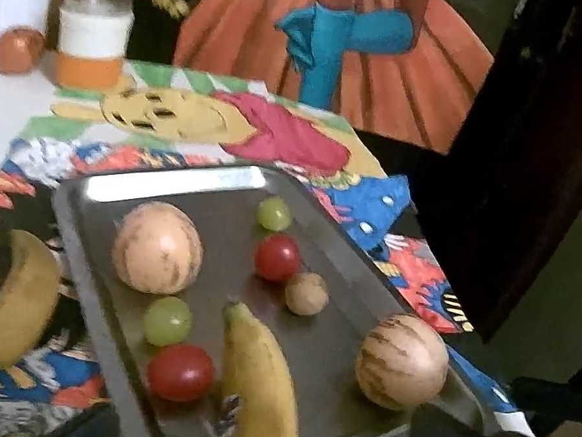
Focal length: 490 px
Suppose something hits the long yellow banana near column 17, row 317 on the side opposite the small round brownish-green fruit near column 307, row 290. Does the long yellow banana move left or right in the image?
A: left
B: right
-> B
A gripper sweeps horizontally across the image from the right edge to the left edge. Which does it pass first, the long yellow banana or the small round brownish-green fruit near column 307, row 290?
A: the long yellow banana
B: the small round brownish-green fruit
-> B
